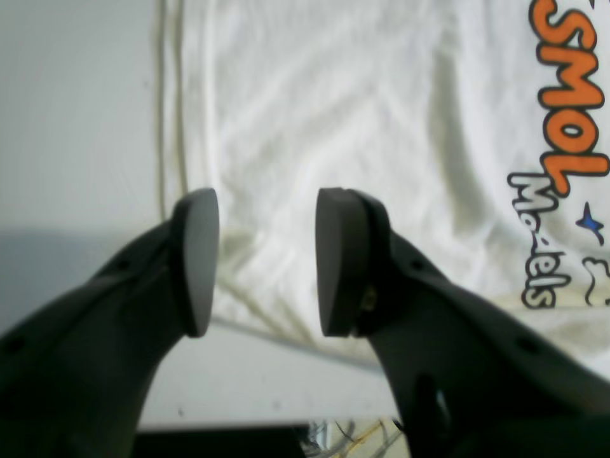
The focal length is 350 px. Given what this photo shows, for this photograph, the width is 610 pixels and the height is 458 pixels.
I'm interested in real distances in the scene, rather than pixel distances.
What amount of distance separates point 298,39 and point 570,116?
202 millimetres

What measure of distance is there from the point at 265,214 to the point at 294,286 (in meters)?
0.045

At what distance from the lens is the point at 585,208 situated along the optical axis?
0.855 ft

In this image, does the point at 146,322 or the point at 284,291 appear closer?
the point at 146,322

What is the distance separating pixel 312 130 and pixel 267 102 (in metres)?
0.030

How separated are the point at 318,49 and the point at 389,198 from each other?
0.326 ft

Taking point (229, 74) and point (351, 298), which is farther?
point (229, 74)

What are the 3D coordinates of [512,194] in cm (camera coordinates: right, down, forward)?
(13.8, -2.3, 24.3)

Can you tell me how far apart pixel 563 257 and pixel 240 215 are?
0.224 meters

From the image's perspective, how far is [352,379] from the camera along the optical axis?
0.210 meters

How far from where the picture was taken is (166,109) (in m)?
0.183

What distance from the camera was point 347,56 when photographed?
214mm

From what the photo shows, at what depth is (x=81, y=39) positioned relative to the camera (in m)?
0.173

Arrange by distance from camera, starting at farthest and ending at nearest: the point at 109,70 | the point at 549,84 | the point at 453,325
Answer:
the point at 549,84, the point at 109,70, the point at 453,325

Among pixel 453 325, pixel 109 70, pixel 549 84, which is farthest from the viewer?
pixel 549 84

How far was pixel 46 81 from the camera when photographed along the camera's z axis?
0.169 metres

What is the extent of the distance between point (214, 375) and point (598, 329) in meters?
0.264

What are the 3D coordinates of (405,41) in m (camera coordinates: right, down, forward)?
(0.063, -0.119, 0.226)

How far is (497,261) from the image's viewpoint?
0.238m

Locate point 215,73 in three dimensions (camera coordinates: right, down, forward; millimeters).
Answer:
(-50, -87, 190)

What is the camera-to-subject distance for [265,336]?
19.6 centimetres

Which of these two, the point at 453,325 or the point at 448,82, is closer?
the point at 453,325

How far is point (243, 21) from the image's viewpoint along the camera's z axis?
0.641 ft
